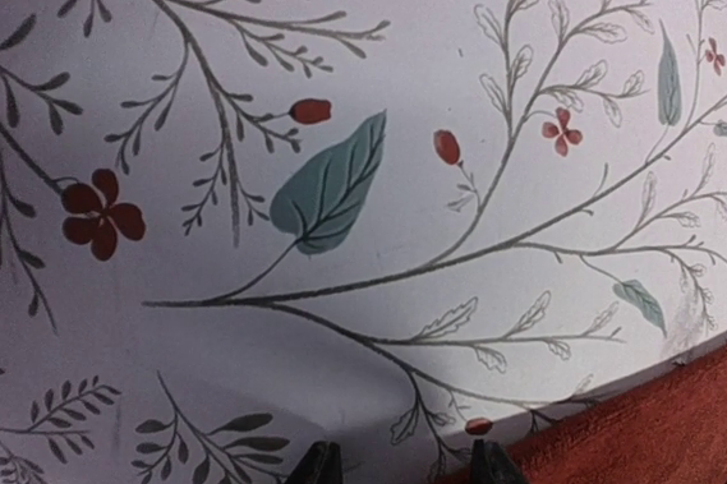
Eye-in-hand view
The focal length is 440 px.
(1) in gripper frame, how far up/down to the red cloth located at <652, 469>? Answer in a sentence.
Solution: The TCP, moving up or down in the tool frame to center on the red cloth located at <652, 469>, needs to go 0.044 m down.
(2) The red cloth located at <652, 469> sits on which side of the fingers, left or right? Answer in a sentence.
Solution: Relative to the gripper, the red cloth located at <652, 469> is on the right.
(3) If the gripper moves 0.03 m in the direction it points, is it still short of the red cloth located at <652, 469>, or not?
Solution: No.
